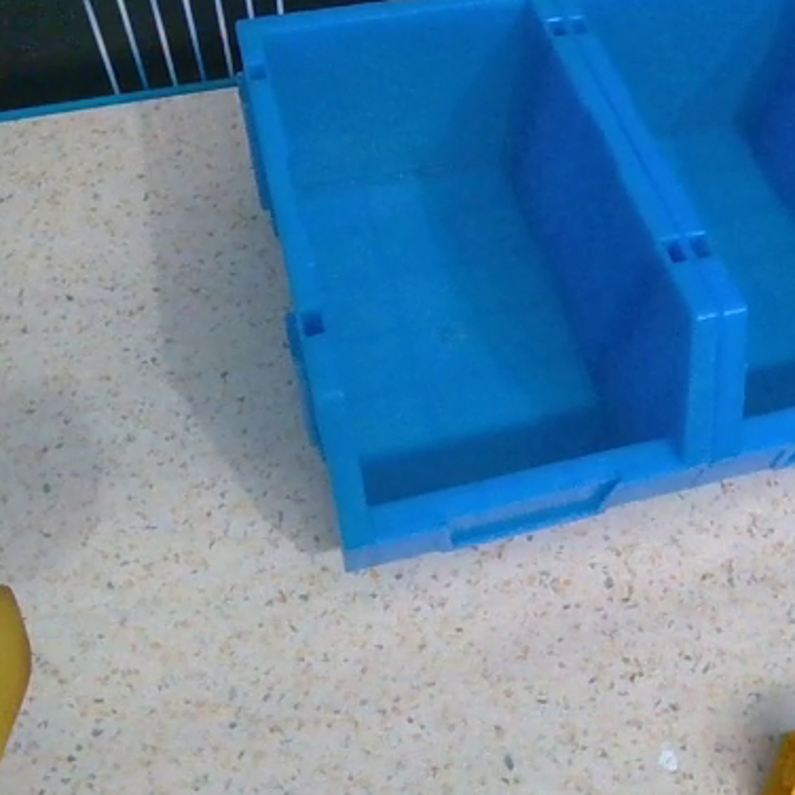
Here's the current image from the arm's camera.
The lateral shift required before the jaws line up with the blue tray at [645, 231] is 8.4cm right.
